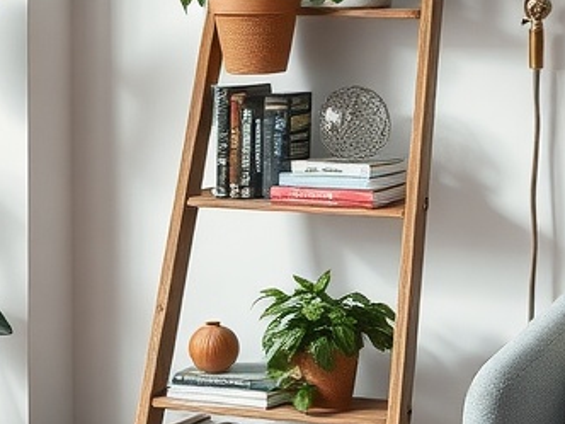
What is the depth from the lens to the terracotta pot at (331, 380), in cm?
321.5
